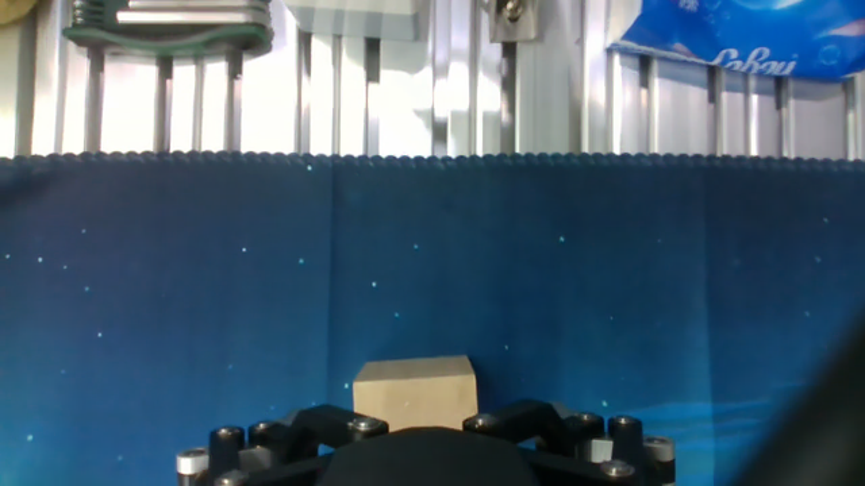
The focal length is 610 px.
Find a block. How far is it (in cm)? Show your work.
Location: (412, 392)
Endpoints: (353, 394), (476, 392)
Size in pixels = √((476 - 353)² + (394 - 392)²) = 123 px
Physical size ≈ 5.8 cm
Distance = focal length × physical size / size in pixels = 610 × 5.8 / 123 = 28.8 cm
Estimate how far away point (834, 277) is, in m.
0.354
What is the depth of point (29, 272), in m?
0.347
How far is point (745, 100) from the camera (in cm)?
35.9
